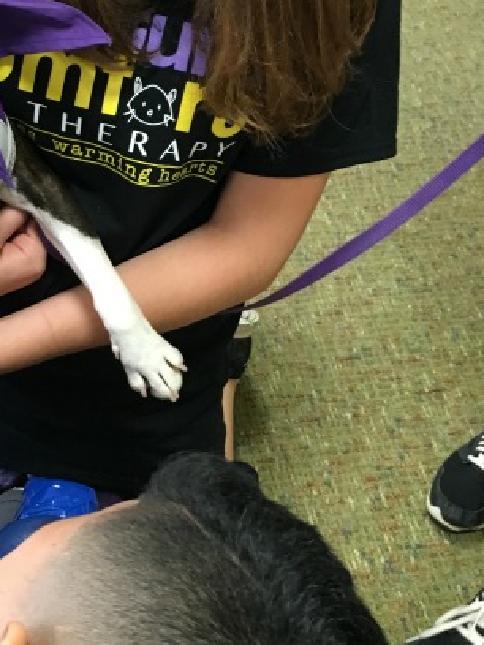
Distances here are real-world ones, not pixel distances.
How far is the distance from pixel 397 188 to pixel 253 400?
657mm

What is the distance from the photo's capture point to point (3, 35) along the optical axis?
967mm

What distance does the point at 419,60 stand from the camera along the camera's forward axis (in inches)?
100

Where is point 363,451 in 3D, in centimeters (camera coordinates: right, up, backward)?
(20, -22, -178)

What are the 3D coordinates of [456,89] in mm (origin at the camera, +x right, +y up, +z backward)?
(504, 551, -2477)

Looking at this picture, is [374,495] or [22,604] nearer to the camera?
[22,604]

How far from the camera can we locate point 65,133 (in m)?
1.05

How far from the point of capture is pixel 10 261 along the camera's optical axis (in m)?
1.08

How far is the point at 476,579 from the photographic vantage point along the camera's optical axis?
162 centimetres

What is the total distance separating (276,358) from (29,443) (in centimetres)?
73

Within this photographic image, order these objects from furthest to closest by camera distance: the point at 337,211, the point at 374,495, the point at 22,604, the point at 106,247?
the point at 337,211, the point at 374,495, the point at 106,247, the point at 22,604

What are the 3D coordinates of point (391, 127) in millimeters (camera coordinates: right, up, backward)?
(161, 212, -1135)

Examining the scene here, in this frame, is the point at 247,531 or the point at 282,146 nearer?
the point at 247,531

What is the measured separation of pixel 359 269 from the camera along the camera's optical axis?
2.07 metres

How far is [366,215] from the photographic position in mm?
2174

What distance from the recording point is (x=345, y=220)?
217cm

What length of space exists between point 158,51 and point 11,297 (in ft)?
1.21

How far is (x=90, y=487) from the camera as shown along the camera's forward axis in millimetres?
1279

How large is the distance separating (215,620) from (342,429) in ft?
4.02

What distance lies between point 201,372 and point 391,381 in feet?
2.19

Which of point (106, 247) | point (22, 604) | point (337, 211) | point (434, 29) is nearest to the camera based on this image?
point (22, 604)

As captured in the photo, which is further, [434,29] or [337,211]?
[434,29]

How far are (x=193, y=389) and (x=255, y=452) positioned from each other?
1.64 feet
